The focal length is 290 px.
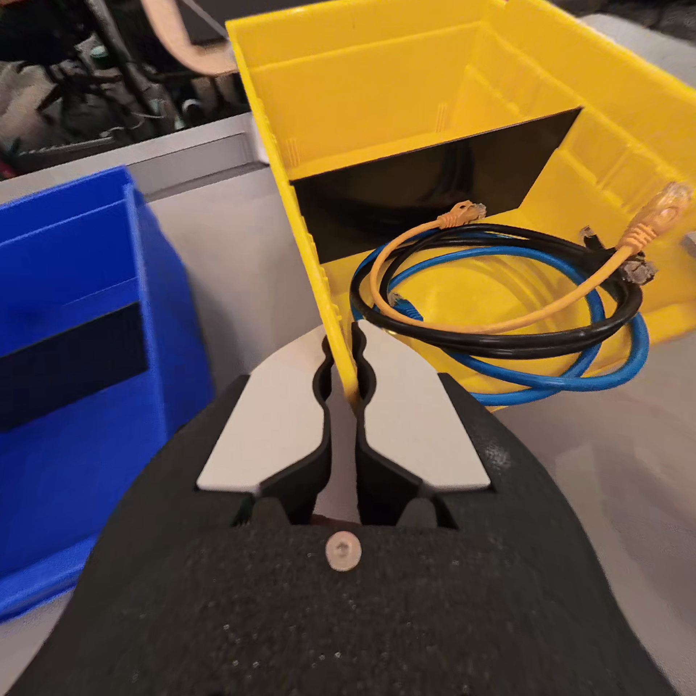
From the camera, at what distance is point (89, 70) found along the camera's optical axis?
1640mm

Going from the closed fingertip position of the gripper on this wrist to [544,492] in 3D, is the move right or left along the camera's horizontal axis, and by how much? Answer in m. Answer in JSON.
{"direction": "right", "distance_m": 0.043}

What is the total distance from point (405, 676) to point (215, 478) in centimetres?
4.7

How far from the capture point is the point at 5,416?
0.242 meters

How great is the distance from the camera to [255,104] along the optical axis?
0.528ft

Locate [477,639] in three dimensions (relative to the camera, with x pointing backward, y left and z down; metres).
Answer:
(-0.040, -0.018, 0.040)

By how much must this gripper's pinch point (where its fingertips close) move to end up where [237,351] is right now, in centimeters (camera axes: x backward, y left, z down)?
(-13.3, 10.3, 1.3)

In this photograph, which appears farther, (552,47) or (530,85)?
(530,85)

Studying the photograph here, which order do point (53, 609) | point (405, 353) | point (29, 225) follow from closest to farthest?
point (405, 353) < point (53, 609) < point (29, 225)

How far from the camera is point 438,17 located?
23.2 cm

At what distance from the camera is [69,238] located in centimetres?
28.0

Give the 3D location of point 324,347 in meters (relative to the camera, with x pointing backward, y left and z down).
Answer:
(-0.109, 0.009, 0.000)

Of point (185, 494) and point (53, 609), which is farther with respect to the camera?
point (53, 609)

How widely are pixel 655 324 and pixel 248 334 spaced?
0.292 metres

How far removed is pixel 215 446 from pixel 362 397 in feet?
0.170

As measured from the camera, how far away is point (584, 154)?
19.4cm

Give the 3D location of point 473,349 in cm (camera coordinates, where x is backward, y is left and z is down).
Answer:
(-12.8, -5.5, 0.1)

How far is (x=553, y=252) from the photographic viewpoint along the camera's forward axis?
0.634ft

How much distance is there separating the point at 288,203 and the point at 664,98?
0.672ft

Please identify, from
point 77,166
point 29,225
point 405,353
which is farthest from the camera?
point 77,166

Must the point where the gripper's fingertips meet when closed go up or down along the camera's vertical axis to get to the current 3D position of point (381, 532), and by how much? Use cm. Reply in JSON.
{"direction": "down", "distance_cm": 4.2}

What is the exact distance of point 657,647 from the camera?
0.157m

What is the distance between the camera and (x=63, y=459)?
0.241m

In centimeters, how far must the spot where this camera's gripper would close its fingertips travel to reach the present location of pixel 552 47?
24.6

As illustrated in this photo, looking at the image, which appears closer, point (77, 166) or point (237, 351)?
point (237, 351)

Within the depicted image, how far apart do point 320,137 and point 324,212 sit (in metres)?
0.133

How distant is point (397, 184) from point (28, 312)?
40.4cm
